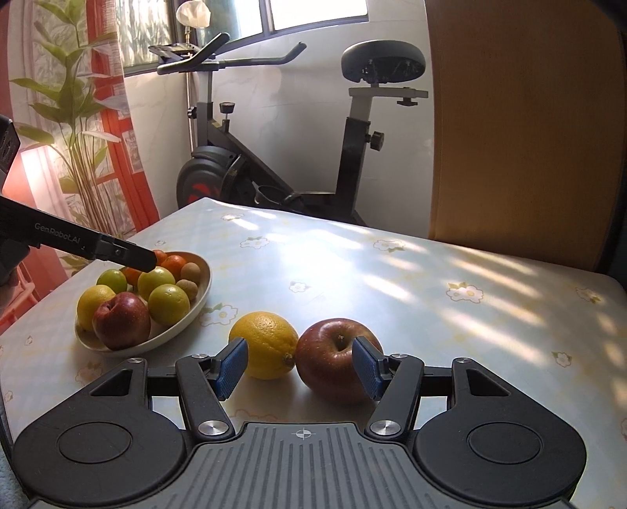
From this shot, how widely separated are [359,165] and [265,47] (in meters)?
0.718

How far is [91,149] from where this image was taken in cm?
63.3

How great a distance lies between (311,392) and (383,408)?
0.560 feet

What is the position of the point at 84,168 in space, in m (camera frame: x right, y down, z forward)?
(-0.641, -0.306, 0.631)

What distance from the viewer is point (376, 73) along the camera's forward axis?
561mm

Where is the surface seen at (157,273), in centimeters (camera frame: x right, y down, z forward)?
(-17.2, 0.1, 31.4)

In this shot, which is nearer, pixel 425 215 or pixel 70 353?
pixel 70 353

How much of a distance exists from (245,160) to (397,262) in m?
0.758

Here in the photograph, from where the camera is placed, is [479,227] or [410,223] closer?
[479,227]

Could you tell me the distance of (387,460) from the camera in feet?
0.149

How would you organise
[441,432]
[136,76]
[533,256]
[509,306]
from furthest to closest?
1. [136,76]
2. [533,256]
3. [509,306]
4. [441,432]

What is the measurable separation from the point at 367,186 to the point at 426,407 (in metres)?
1.013

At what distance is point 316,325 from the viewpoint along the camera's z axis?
0.701 feet

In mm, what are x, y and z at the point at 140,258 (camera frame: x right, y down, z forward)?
(-124, -11, 198)

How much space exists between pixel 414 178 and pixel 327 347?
96.2 centimetres

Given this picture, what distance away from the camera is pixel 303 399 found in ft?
0.714

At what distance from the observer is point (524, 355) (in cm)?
20.7

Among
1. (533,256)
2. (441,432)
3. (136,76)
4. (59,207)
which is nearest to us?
(441,432)

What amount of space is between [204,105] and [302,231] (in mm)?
780

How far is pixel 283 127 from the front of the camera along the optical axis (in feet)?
3.656

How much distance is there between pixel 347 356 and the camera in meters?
0.184

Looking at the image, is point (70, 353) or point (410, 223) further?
point (410, 223)

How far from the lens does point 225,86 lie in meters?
1.108
